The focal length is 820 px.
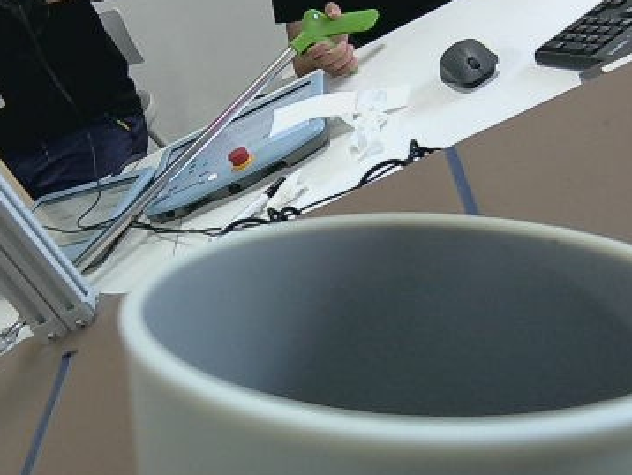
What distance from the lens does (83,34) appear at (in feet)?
5.563

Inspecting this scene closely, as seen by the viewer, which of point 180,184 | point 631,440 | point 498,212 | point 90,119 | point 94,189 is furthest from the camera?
point 90,119

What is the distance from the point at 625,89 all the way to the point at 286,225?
1.937 ft

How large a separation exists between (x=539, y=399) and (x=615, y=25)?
2.962 ft

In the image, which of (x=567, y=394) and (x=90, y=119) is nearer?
(x=567, y=394)

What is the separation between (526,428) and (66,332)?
747mm

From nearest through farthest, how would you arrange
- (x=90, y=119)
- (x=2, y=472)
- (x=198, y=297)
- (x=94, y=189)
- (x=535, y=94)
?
(x=198, y=297) → (x=2, y=472) → (x=535, y=94) → (x=94, y=189) → (x=90, y=119)

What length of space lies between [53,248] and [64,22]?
3.430 ft

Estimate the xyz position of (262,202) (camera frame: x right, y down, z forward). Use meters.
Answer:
(-0.069, -0.045, 1.047)

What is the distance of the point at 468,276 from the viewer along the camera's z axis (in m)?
0.152

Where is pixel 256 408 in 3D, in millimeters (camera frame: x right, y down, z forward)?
(-7, 20, 96)

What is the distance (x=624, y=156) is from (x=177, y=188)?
0.719 meters

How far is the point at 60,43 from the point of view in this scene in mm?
1666

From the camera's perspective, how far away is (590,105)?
2.210ft

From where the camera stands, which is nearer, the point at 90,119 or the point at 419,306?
the point at 419,306

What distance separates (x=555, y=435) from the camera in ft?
0.299

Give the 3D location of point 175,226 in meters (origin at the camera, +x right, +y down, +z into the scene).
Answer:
(-0.195, -0.015, 1.141)

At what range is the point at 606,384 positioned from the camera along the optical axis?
14.3 cm

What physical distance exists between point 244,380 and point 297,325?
0.014m

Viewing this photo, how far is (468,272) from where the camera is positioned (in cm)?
15.2

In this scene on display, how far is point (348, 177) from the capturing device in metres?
1.013

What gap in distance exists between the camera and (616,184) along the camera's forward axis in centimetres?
57.4

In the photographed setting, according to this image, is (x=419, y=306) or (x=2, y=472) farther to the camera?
(x=2, y=472)
